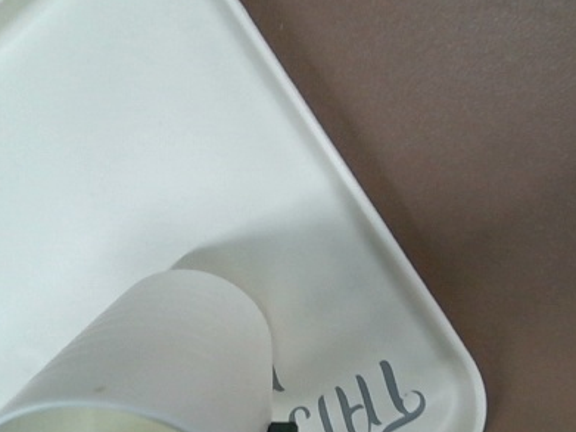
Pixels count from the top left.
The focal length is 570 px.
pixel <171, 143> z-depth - 8.0 in
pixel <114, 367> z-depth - 4.9 in
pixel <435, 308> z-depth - 7.4 in
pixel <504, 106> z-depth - 7.2 in
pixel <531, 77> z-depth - 7.1 in
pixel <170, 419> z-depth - 4.4 in
